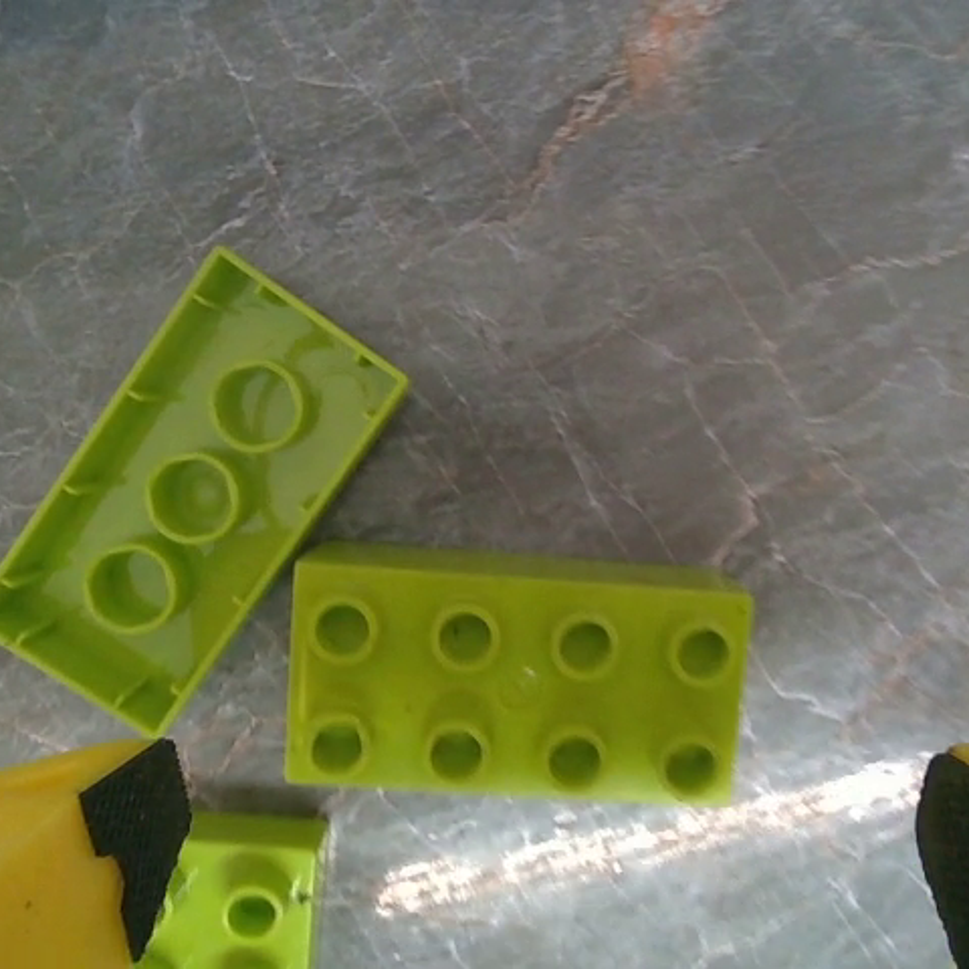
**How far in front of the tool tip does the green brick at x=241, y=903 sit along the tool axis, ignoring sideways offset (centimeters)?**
1.1 centimeters

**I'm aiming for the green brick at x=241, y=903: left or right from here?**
left

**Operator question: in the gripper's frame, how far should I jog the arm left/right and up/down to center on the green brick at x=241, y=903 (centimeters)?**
left 4.8 centimeters / down 3.8 centimeters

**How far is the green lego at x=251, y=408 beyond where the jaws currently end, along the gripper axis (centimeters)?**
3.8 centimeters

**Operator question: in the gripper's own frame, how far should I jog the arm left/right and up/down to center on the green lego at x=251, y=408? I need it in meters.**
left 0.044 meters / up 0.032 meters

